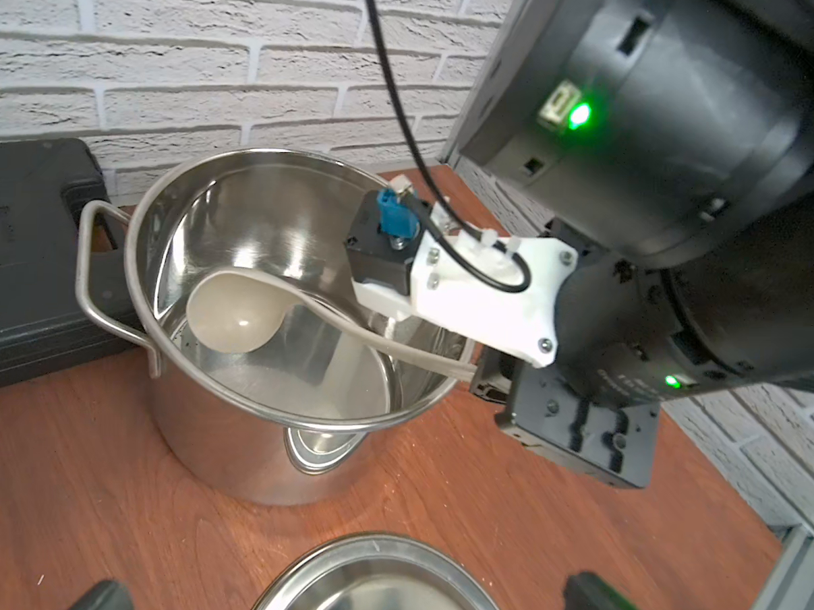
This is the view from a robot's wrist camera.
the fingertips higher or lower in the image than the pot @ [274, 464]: lower
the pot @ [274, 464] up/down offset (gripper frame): 0.137 m down
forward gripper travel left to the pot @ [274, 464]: 0.188 m
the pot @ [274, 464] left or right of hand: left
